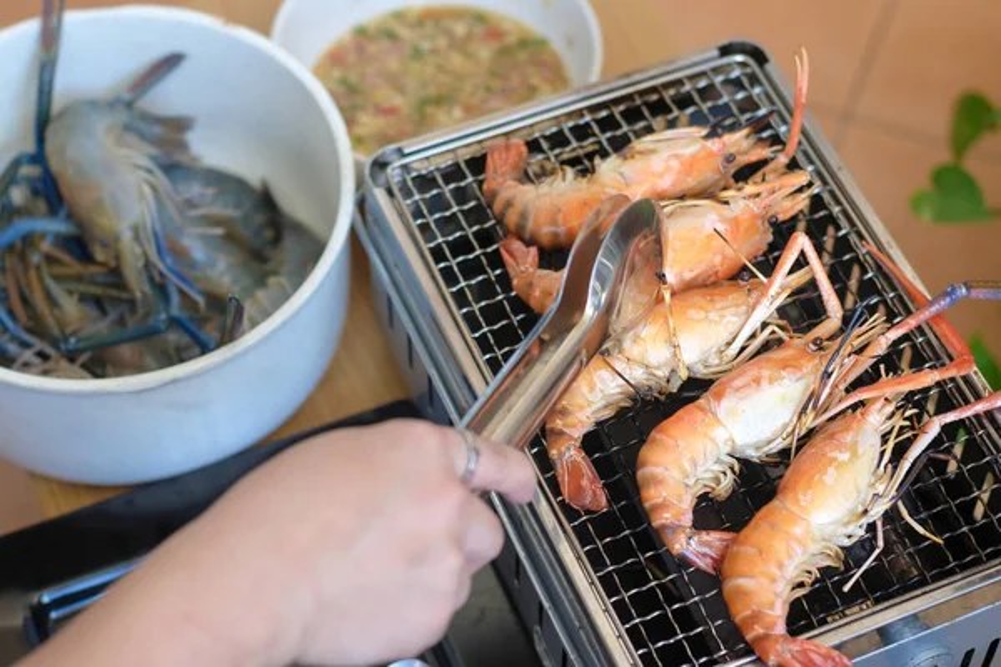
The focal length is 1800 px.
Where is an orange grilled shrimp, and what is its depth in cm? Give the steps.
Location: (628, 174)
Opposite edges: (491, 207), (798, 130)
Size in pixels = sqrt((798 - 491)^2 + (207 - 130)^2) = 317 px
Physical size: about 16.6 cm
Depth = focal length * physical size / size in pixels = 1800 * 16.6 / 317 = 94.3 cm
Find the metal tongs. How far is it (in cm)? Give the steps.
Location: (574, 322)
Opposite edges: (491, 439), (658, 209)
Size in pixels = sqrt((658 - 491)^2 + (439 - 209)^2) = 284 px
Physical size: about 13.1 cm
Depth = focal length * physical size / size in pixels = 1800 * 13.1 / 284 = 83.0 cm
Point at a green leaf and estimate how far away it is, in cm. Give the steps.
Location: (951, 199)
Opposite edges: (913, 195), (985, 200)
Size in pixels = sqrt((985 - 913)^2 + (200 - 195)^2) = 72 px
Physical size: about 4.3 cm
Depth = focal length * physical size / size in pixels = 1800 * 4.3 / 72 = 107.5 cm
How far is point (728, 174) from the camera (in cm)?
95.4
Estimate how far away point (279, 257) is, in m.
1.010
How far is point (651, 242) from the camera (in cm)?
86.4
